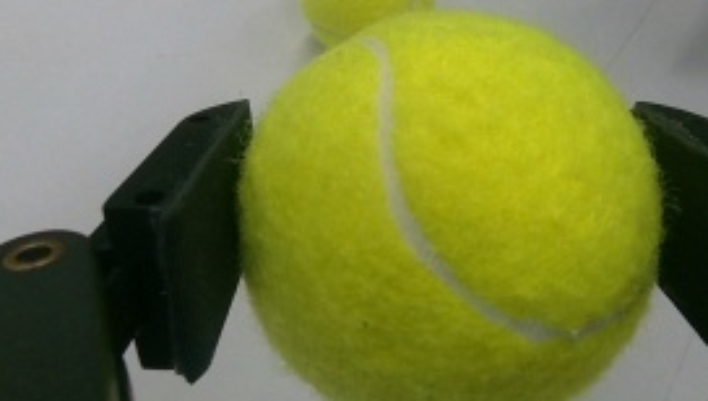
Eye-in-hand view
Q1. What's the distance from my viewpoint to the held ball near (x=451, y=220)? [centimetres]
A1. 7.4

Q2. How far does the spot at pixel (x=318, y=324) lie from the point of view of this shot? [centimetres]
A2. 8.3

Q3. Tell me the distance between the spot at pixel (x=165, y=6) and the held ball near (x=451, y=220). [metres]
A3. 0.291

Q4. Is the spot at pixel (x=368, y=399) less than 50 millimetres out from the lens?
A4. No.

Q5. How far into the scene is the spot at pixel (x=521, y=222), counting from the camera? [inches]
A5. 2.9

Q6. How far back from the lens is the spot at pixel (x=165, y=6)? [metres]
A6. 0.318

